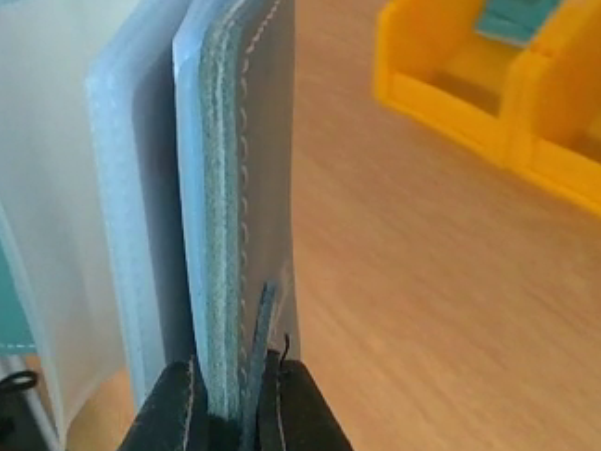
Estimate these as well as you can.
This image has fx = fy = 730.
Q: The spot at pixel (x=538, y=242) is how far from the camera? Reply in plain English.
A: The spot at pixel (x=538, y=242) is at a depth of 45.8 centimeters.
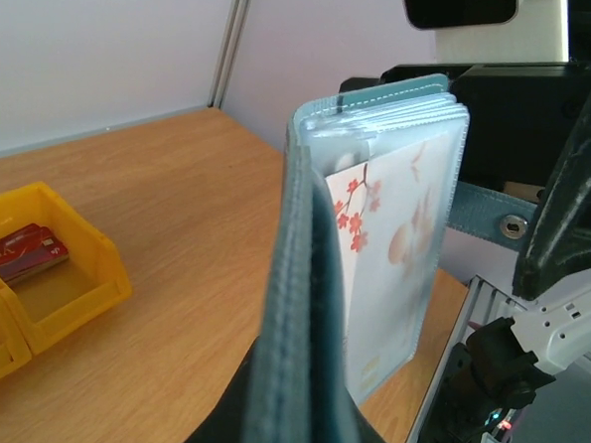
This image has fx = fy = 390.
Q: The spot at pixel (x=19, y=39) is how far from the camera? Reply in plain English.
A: The spot at pixel (x=19, y=39) is at a depth of 53.2 centimeters.
